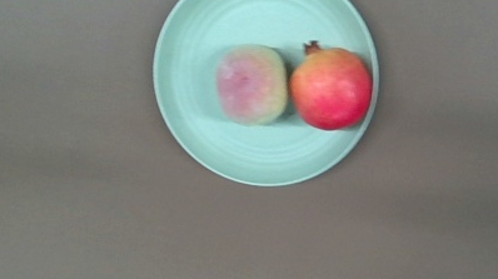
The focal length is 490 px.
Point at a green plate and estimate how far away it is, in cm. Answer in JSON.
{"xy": [278, 5], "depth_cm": 48.5}
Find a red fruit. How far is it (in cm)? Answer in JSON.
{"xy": [330, 85], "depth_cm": 43.3}
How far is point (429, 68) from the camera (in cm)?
49.1
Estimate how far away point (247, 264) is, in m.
0.569
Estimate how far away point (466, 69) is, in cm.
48.7
